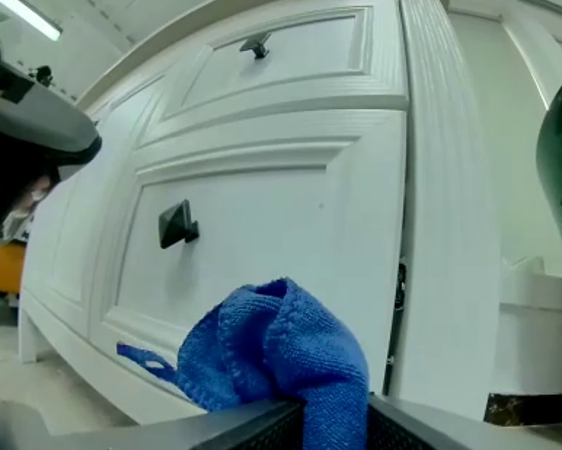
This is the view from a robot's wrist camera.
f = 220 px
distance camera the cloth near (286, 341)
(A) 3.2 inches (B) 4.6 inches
A
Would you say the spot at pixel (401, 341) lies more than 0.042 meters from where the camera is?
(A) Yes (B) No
A
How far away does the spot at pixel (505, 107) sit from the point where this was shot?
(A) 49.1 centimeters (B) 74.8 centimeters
B
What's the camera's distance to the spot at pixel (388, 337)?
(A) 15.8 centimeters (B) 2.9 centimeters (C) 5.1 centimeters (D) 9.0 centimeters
D
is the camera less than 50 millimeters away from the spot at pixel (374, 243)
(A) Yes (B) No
B
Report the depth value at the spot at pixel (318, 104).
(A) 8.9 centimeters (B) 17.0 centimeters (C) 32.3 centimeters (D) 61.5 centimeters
B
